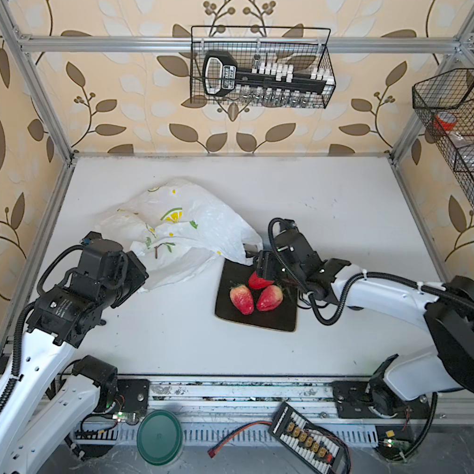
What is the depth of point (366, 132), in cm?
119.2
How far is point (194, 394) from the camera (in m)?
0.769
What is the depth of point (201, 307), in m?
0.878
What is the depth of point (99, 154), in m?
1.236
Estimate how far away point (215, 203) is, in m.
0.922
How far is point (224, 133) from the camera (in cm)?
119.5
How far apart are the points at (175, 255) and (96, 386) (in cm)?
40.2
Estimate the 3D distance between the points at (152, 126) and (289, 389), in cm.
85.9
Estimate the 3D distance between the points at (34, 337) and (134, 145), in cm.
84.2
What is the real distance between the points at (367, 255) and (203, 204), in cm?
49.1
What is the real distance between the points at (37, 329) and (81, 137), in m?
0.855
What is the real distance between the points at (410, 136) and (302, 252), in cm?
75.8
